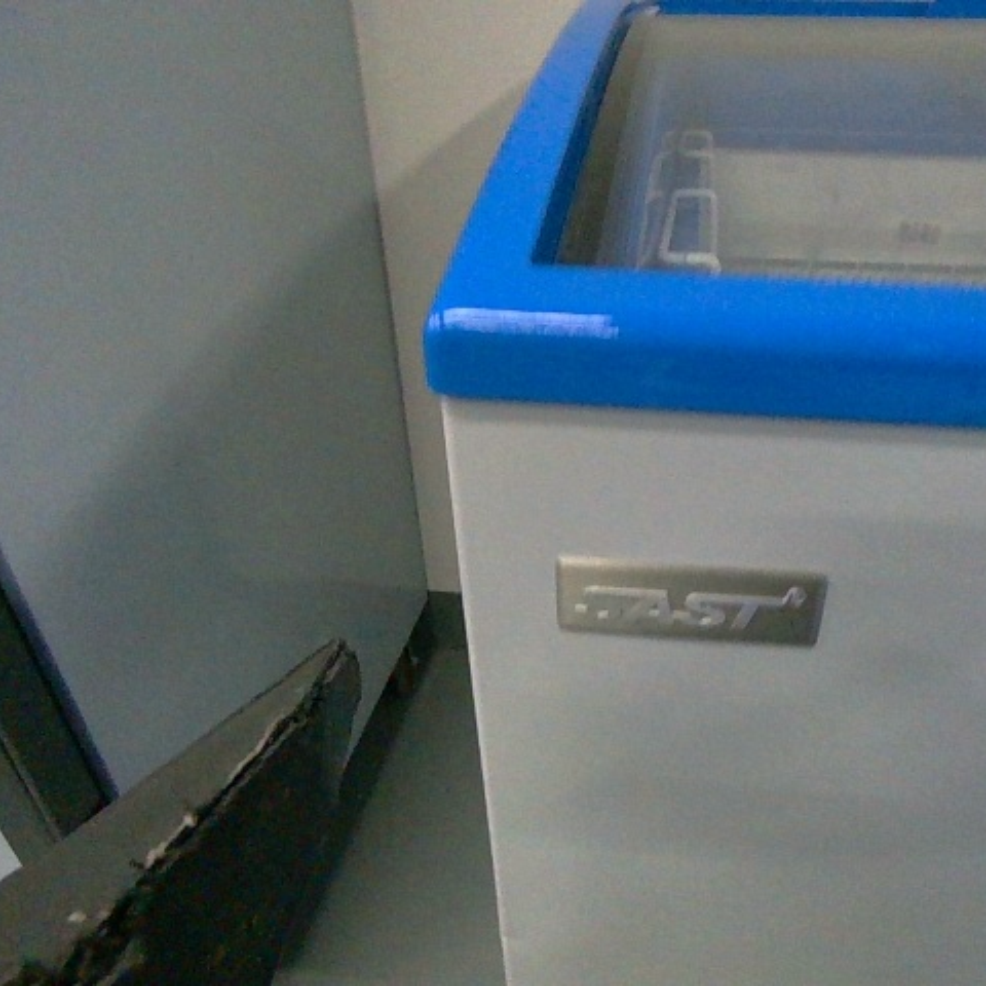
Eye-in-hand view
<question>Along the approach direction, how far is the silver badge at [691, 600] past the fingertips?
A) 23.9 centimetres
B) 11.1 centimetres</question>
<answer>B</answer>
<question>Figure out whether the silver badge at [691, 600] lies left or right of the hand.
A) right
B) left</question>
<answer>A</answer>
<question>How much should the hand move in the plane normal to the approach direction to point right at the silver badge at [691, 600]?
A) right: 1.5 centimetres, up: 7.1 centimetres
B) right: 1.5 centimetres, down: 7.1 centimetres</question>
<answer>B</answer>
